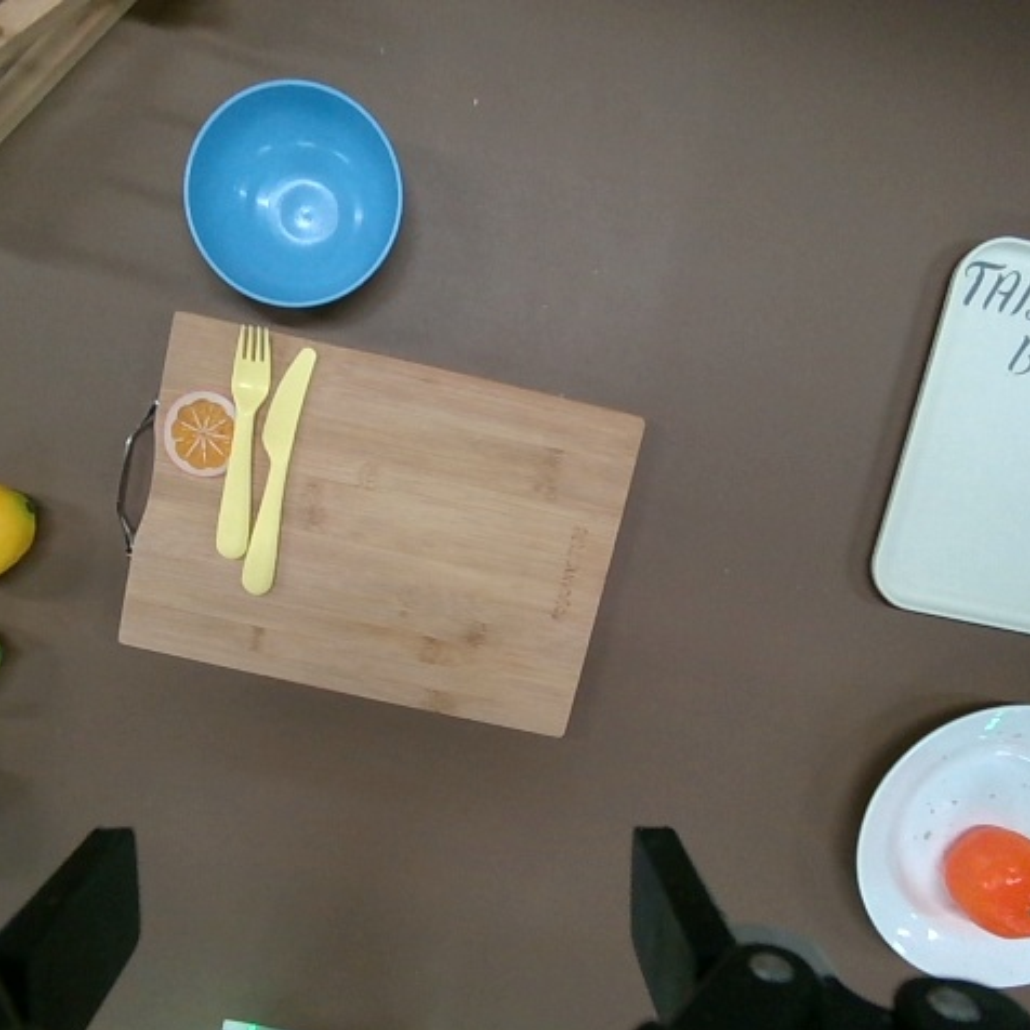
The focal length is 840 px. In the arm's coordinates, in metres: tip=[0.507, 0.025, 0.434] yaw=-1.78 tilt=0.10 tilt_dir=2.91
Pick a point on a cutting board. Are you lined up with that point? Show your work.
Cutting board: at (455, 503)
Going straight down, the gripper lands at: (426, 505)
Offset right in the picture ≈ 0.020 m
Offset up in the picture ≈ 0.001 m
Picture right, in the arm's axes = (cos(yaw), sin(yaw)) = (cos(-1.78), sin(-1.78)) = (-0.208, -0.978)
Picture up, in the arm's axes = (-sin(yaw), cos(yaw)) = (0.978, -0.208)
Move = offset right * picture right + offset up * picture up = 0.020 * (-0.208, -0.978) + 0.001 * (0.978, -0.208) = (-0.003, -0.020) m
Goal = tip + move = (0.507, 0.025) + (-0.003, -0.020) = (0.504, 0.005) m
Length of the move = sqrt((-0.003)^2 + (-0.020)^2) = 0.02022 m
Lined up (within 0.02 m)? 0.02022 >= 0.02, so no
